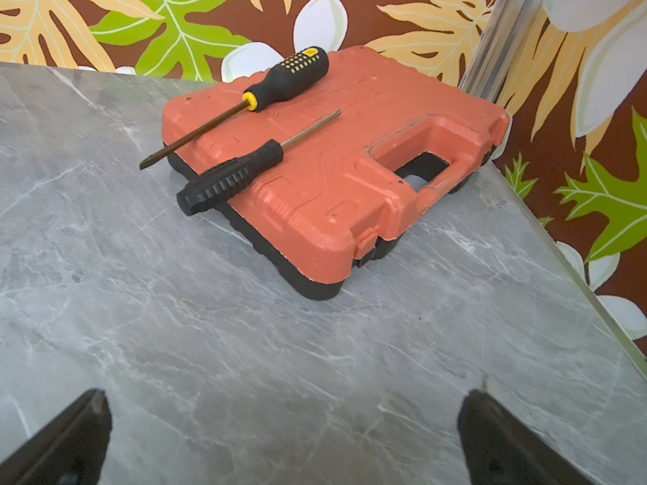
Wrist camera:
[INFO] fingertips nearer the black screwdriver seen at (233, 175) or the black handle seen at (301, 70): The black screwdriver
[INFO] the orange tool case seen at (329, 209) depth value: 213 millimetres
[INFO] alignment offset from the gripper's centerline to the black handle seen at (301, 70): 13 millimetres to the right and 47 millimetres up
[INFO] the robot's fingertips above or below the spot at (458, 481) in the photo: Above
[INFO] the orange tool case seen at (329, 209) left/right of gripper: Right
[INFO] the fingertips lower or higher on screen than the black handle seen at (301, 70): Lower
